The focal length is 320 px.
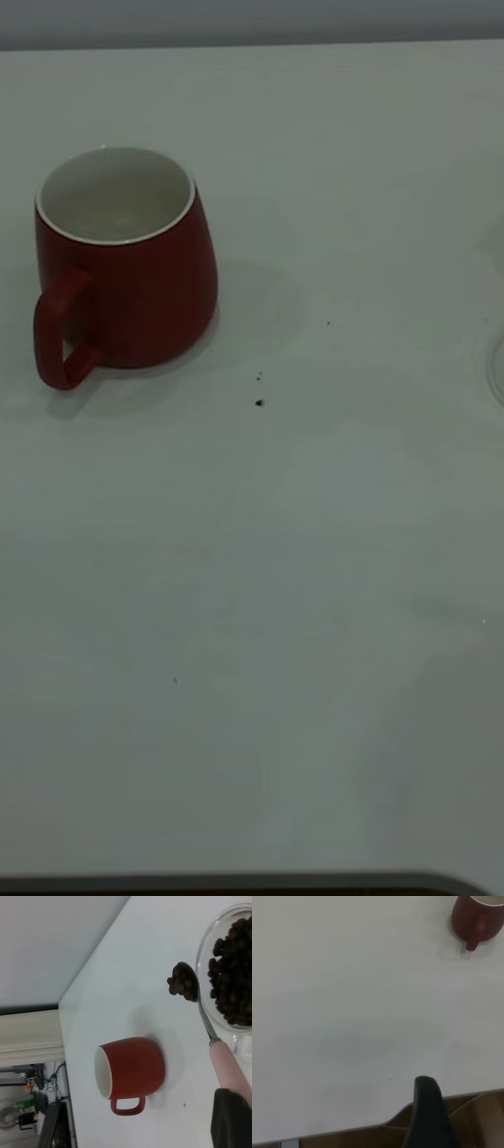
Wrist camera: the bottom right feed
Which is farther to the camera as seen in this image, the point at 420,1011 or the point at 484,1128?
the point at 484,1128

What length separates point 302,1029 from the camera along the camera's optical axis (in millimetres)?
496

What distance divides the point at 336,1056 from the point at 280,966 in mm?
190

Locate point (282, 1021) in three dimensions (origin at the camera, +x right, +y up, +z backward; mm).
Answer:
(-149, 0, -500)

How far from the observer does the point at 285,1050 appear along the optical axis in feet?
1.575

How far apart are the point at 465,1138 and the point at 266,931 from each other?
3.515 feet

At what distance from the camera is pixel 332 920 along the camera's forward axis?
594 millimetres

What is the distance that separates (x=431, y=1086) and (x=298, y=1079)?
0.376 metres

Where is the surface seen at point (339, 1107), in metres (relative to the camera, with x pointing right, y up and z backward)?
(-0.053, -0.120, -0.446)

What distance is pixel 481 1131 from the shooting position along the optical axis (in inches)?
50.56

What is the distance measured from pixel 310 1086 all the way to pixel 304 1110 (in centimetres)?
3.3

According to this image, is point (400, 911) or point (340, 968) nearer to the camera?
point (340, 968)

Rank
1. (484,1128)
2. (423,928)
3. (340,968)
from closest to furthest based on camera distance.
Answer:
(340,968), (423,928), (484,1128)

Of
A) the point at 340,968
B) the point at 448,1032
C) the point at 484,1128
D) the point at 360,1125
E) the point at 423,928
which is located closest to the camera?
the point at 360,1125

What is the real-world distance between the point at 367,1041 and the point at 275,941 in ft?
0.819

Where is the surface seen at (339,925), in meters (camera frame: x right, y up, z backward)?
(-0.071, 0.176, -0.590)

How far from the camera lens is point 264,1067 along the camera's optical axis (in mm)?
467

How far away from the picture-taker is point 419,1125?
0.299 ft

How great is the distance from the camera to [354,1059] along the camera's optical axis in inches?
18.83

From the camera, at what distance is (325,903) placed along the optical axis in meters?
0.611

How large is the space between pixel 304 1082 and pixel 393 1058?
13.5 centimetres

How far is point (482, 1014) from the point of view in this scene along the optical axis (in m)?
0.519

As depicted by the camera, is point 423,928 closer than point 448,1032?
No
